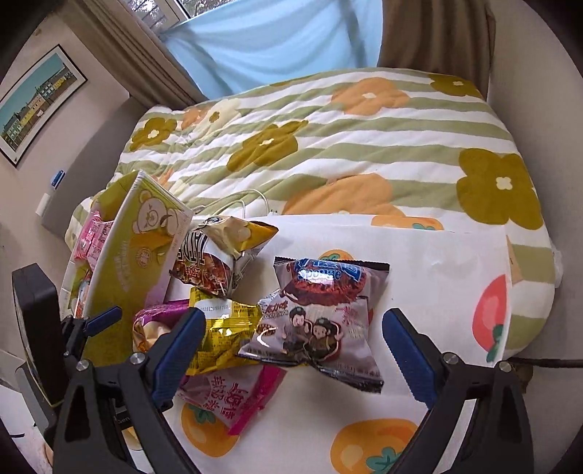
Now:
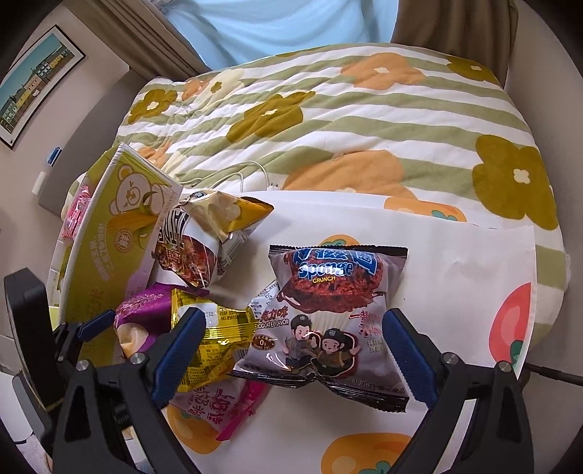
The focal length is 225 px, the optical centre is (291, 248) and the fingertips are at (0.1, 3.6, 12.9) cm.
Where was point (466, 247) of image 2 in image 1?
[443, 251]
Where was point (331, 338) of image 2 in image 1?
[320, 325]
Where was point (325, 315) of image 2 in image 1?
[316, 307]
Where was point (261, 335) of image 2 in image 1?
[264, 324]
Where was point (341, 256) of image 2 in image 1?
[332, 265]
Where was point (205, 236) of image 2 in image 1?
[221, 254]
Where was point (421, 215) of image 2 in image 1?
[402, 228]
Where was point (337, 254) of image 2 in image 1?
[329, 264]
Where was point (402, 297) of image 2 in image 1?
[389, 297]
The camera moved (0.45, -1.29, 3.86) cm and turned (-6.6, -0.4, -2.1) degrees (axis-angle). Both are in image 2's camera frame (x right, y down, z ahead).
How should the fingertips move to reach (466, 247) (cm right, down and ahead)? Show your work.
Same point in image 1: (443, 251)
Lens distortion: too large to triangulate
Depth ≈ 15.3 cm
Right of the camera ≈ 15.4 cm
Down from the camera ≈ -0.1 cm
Offset = (right, down, depth) - fingertips = (15.4, -0.1, 15.3) - (0.1, 3.6, 12.9) = (15.3, -3.7, 2.4) cm
Between the fingers? no
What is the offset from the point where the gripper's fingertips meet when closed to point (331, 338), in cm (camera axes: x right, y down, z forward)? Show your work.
Same point in image 1: (320, 325)
Lens distortion: small
Corrected for the turn = (320, 325) rotated by (6.6, 0.4, 2.1) degrees = (318, 298)
Shift in y = 298 - 338 = -40 px
Pixels from centre = 298 - 248 = 50 px
Depth = (focal length * move down - pixels from centre * move ahead) / shift = (225 * (-1.29) - 50 * 3.86) / (-40) = (-290.25 - 193) / (-40) = -483.25 / (-40) = 12.1 cm
Right of the camera ≈ 2.3 cm
Down from the camera ≈ 5.2 cm
Offset = (right, down, depth) - fingertips = (2.3, 5.2, 12.1) - (0.1, 3.6, 12.9) = (2.2, 1.6, -0.8) cm
Between the fingers? maybe
